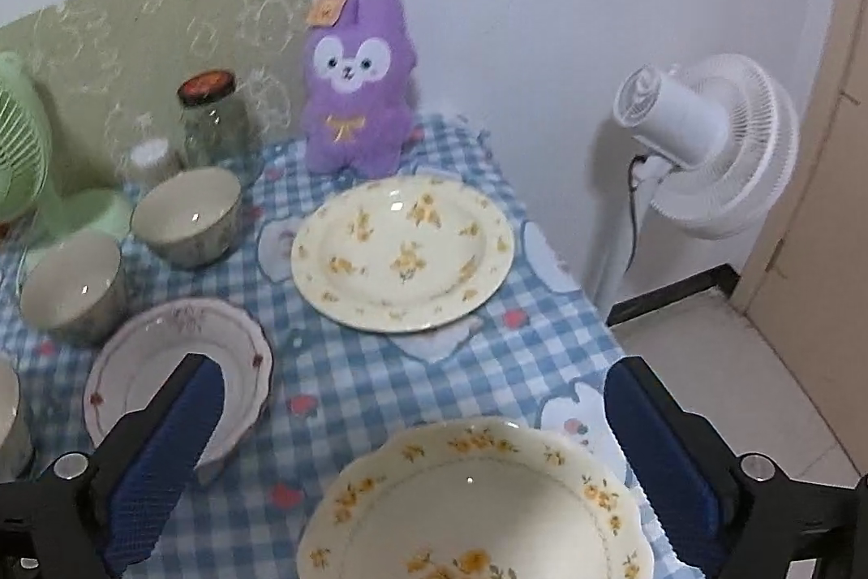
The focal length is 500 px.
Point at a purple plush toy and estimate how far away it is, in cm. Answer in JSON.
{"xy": [360, 62], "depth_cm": 54.7}
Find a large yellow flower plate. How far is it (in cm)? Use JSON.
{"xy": [406, 252], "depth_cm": 49.6}
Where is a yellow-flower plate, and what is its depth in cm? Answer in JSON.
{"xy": [473, 564], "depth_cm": 26.6}
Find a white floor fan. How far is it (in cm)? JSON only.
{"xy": [716, 124], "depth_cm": 60.8}
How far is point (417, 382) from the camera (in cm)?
38.5
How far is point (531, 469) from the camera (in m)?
0.304
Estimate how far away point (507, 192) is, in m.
0.555
